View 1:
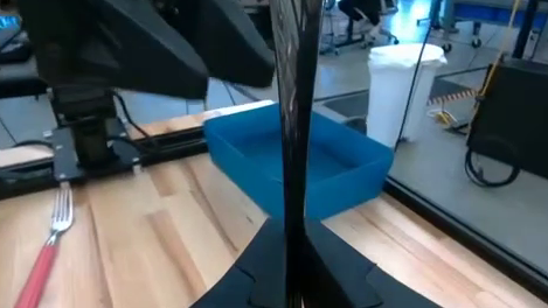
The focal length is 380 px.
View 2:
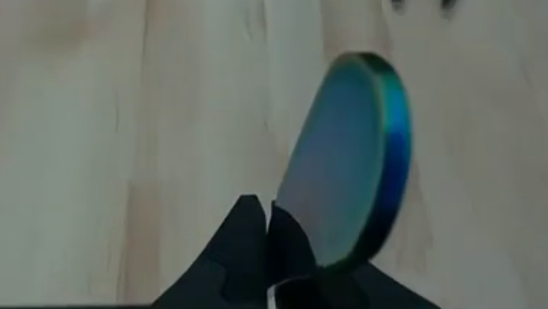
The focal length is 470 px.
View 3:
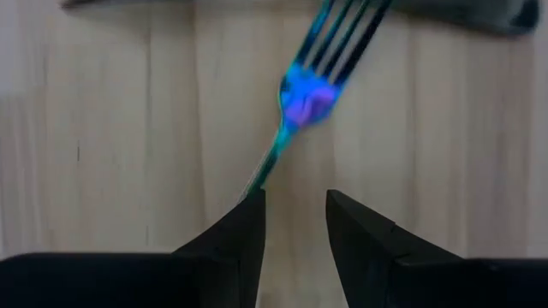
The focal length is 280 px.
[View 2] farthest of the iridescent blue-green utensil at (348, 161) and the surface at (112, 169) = The surface at (112, 169).
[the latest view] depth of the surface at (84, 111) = 12.2 cm.
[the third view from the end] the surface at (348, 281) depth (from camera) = 6.9 cm.
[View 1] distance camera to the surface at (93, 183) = 57.3 cm.
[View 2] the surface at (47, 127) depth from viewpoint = 30.9 cm.
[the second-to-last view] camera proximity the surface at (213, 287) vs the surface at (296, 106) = The surface at (213, 287).
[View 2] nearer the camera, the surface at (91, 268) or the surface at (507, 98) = The surface at (91, 268).
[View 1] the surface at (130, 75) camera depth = 14.0 cm.
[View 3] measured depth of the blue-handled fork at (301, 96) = 11.7 cm.
